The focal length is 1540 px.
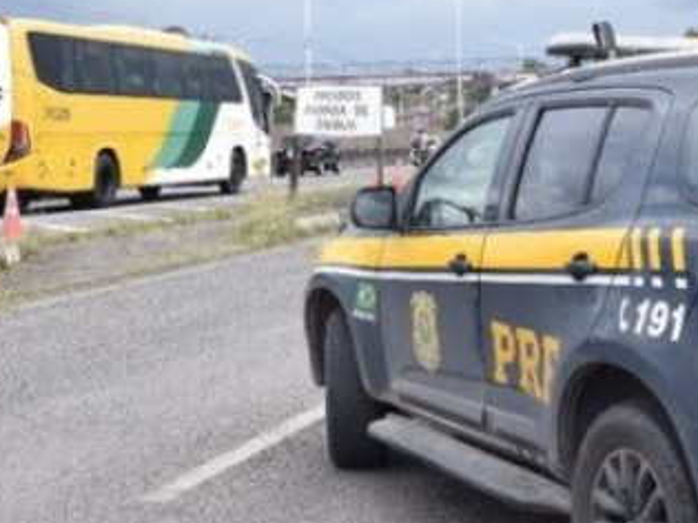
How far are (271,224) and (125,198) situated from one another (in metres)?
15.6

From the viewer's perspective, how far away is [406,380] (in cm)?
621

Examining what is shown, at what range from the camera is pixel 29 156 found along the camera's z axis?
26.1 m

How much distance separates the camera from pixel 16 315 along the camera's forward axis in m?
13.1

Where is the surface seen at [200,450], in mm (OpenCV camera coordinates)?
(-704, 894, 7367)

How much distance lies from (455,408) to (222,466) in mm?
1613

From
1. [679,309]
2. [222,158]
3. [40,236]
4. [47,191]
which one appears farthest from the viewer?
[222,158]

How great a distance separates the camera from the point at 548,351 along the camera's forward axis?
494cm

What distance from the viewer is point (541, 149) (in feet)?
17.8

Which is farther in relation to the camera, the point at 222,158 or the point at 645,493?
the point at 222,158

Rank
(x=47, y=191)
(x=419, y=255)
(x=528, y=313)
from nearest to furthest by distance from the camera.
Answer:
1. (x=528, y=313)
2. (x=419, y=255)
3. (x=47, y=191)

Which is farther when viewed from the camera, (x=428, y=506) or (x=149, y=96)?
(x=149, y=96)

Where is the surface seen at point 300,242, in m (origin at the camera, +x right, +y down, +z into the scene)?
(-0.64, -0.25, 20.34)

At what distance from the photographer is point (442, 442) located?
5.90 meters

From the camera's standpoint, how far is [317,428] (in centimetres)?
782

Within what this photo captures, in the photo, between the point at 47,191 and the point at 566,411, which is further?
the point at 47,191

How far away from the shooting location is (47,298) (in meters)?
14.6

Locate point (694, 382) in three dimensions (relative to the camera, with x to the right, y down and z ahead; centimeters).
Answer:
(93, 32, 415)

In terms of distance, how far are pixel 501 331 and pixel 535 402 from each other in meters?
0.33

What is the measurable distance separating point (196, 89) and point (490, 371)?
27835 mm

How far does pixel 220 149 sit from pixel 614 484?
2978cm

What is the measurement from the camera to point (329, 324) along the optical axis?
7098 mm

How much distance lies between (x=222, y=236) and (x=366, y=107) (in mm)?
4650
